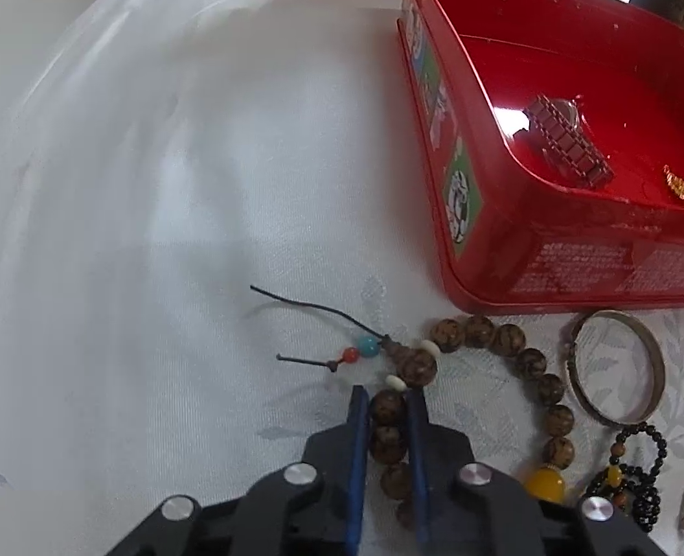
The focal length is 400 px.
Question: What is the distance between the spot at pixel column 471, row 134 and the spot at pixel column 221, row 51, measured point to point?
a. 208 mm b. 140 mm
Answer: a. 208 mm

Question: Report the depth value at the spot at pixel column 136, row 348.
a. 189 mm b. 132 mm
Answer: b. 132 mm

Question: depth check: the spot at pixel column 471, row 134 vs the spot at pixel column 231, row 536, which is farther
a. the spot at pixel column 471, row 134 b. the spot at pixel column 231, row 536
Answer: a. the spot at pixel column 471, row 134

